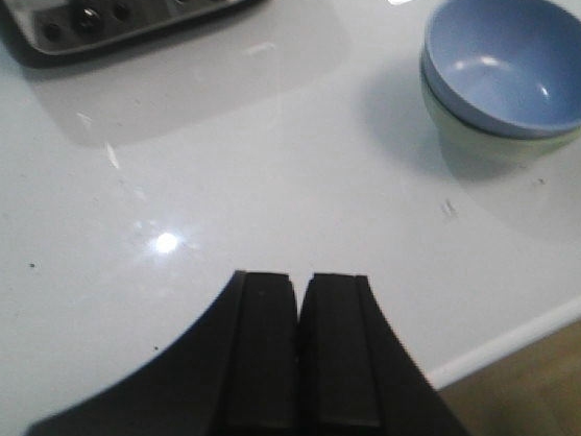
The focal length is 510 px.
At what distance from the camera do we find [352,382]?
81 mm

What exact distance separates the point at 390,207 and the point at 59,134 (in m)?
0.29

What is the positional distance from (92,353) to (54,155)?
0.18 m

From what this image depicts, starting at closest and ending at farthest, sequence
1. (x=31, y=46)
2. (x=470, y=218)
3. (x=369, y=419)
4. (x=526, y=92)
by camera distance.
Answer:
(x=369, y=419)
(x=470, y=218)
(x=526, y=92)
(x=31, y=46)

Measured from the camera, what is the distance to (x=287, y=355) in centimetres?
8.8

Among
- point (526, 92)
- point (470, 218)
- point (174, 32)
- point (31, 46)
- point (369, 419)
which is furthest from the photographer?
point (174, 32)

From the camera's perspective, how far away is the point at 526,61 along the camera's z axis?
40.9cm

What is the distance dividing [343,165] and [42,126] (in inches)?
10.40

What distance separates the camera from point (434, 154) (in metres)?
0.41

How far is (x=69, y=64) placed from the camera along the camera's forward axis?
462mm

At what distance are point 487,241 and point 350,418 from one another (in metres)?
0.32

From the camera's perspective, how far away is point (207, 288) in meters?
0.36

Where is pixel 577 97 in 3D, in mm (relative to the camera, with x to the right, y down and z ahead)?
(213, -89, 374)

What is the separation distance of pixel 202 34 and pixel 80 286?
10.43 inches

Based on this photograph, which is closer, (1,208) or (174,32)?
(1,208)

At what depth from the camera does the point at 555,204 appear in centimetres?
37.7

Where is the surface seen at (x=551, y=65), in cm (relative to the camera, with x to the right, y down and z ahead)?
(20.6, -12.1, 39.9)

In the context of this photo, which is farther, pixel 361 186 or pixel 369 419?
pixel 361 186

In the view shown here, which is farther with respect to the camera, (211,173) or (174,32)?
(174,32)

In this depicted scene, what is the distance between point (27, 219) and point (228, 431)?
1.254 feet

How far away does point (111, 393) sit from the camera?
0.241ft

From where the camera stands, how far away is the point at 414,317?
0.34 meters

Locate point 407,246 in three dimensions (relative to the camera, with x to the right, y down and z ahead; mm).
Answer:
(84, 21, 369)
